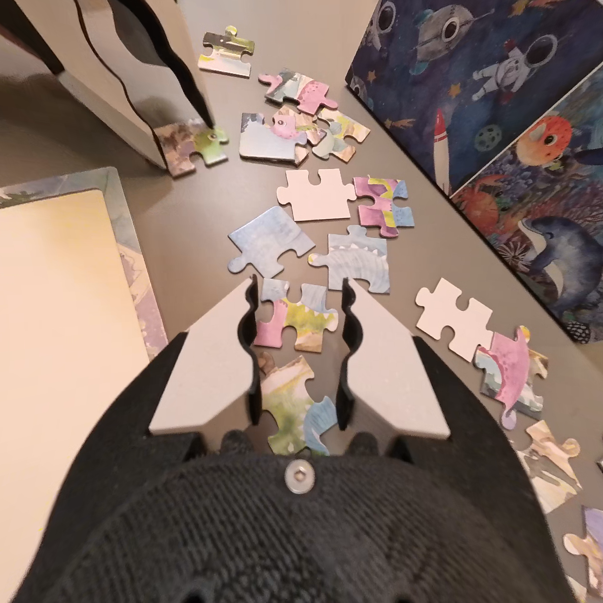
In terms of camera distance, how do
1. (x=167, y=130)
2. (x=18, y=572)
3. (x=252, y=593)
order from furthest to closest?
(x=167, y=130) > (x=18, y=572) > (x=252, y=593)

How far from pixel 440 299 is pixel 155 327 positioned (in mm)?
200

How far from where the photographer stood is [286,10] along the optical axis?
0.260 metres

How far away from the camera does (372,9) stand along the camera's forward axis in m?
0.279

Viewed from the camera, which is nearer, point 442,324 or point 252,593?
point 252,593

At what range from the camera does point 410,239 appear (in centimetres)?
20.4

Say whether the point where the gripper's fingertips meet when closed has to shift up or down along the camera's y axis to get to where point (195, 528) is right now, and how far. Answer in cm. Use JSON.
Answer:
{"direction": "down", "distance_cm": 5.3}

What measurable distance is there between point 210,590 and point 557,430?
239 mm

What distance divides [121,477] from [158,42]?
0.238m

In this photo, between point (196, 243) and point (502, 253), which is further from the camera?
point (502, 253)

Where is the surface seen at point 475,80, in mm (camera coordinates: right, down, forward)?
(120, -153, 175)

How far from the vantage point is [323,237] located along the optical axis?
195 mm

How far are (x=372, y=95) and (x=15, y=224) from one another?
29.1 cm

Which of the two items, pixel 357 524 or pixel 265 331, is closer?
pixel 357 524

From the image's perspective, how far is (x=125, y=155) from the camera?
191 millimetres

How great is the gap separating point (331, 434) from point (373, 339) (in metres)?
0.097

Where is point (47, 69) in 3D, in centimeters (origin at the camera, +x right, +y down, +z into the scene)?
(-20.3, -18.5, 20.2)

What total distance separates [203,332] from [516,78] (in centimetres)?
24.1

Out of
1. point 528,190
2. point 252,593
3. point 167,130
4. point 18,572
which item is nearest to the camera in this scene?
point 252,593

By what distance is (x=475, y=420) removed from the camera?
0.064 meters

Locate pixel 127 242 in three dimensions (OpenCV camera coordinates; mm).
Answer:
(-119, -40, 172)

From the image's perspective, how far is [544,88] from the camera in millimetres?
155

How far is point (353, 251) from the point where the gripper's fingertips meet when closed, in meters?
0.062

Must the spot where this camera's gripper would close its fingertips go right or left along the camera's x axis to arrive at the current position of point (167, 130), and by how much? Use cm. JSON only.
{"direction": "left", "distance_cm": 10.7}

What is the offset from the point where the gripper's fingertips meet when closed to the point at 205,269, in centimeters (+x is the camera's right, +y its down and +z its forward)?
(-6.6, -0.8, 2.2)

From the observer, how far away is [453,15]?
0.169m

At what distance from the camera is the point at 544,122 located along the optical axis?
0.161 m
